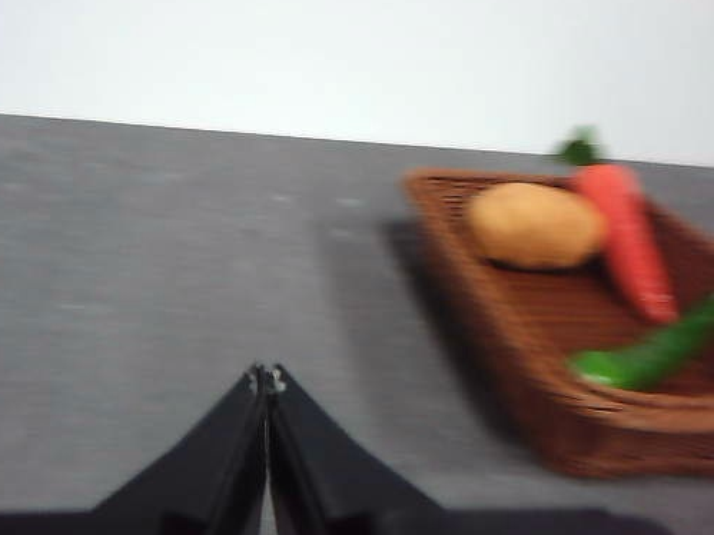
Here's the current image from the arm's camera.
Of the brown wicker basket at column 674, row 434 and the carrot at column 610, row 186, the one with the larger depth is the carrot.
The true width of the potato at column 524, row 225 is 6.0cm.
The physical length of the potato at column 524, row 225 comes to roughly 9.3cm.
